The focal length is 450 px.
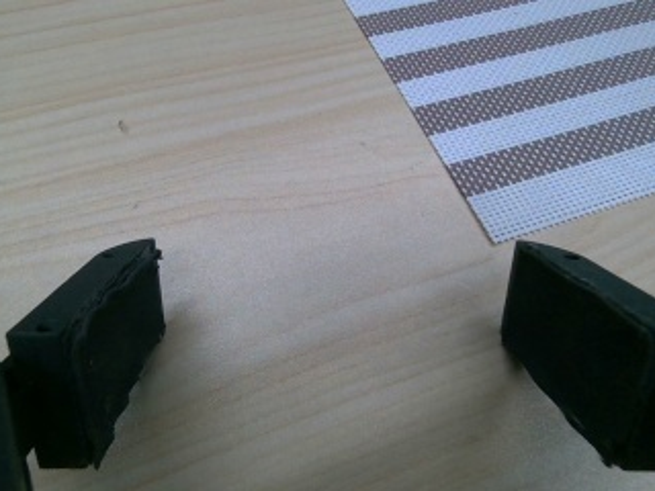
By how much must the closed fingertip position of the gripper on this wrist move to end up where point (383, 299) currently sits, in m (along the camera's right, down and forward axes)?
(0.012, 0.005, -0.007)

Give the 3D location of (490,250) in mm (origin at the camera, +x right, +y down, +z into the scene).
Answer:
(41, 1, 115)

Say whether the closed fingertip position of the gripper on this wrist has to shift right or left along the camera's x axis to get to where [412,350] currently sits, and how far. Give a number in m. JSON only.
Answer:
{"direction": "right", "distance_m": 0.017}

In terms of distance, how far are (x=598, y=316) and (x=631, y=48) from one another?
0.132 meters

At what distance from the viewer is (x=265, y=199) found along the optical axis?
0.389 ft

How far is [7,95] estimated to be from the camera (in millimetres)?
131

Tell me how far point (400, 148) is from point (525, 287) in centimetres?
6.0

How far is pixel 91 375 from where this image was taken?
0.062 m

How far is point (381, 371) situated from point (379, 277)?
0.075 feet

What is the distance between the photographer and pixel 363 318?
105 millimetres

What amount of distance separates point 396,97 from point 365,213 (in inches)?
1.74

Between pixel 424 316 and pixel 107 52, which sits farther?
pixel 107 52

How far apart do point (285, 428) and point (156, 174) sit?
0.246 ft

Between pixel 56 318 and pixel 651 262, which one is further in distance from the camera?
pixel 651 262

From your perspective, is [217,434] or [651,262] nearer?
[217,434]

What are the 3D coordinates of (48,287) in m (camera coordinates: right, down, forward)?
(-0.068, 0.010, 0.103)

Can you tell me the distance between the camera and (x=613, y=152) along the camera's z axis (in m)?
0.133

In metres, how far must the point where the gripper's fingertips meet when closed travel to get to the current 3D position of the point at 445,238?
0.030

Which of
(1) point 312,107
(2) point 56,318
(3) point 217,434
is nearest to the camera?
(2) point 56,318

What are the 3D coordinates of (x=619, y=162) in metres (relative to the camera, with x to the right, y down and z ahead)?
(0.082, -0.023, 0.131)

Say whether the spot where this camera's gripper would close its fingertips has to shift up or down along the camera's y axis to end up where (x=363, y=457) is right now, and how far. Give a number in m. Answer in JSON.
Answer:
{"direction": "down", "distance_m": 0.036}

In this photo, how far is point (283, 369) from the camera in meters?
0.098

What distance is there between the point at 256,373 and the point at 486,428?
0.050 metres

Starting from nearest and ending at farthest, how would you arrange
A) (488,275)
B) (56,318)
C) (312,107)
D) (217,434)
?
(56,318), (217,434), (488,275), (312,107)

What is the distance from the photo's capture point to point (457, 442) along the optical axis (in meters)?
0.093

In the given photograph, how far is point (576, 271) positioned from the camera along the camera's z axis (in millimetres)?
75

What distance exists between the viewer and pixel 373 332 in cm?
10.3
